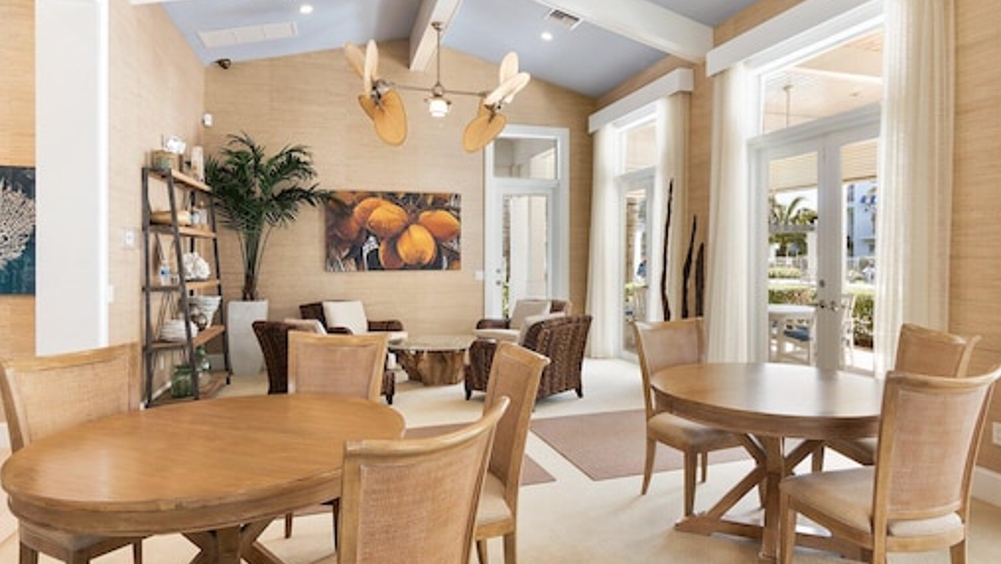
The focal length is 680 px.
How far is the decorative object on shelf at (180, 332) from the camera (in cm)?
538.3
